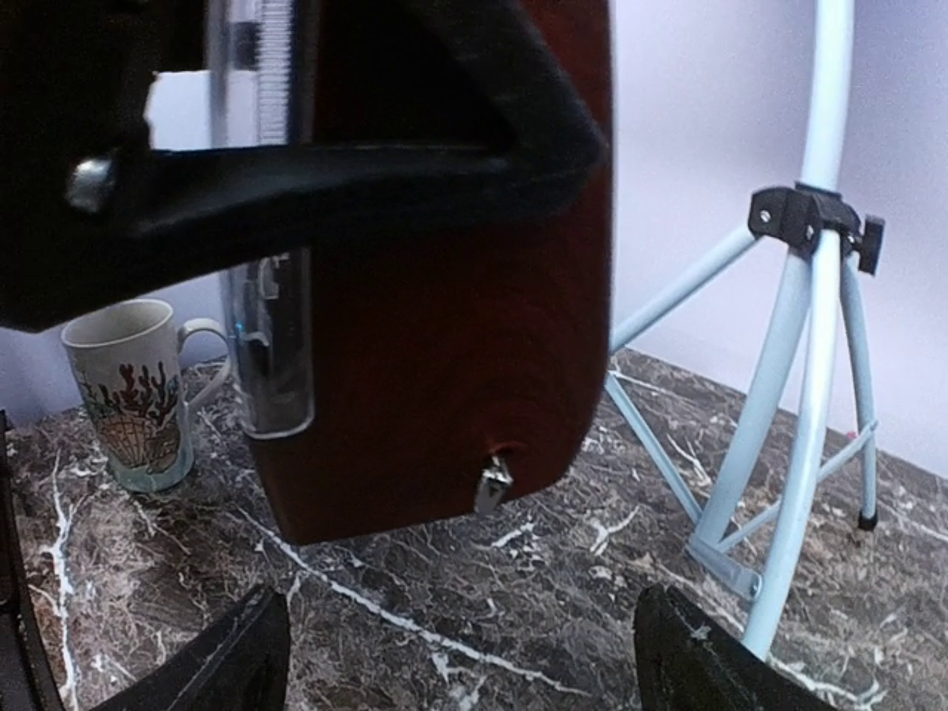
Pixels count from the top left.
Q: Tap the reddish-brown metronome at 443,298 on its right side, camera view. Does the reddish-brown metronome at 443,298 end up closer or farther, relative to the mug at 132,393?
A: closer
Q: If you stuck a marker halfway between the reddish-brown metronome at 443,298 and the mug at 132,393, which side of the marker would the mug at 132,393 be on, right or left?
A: left
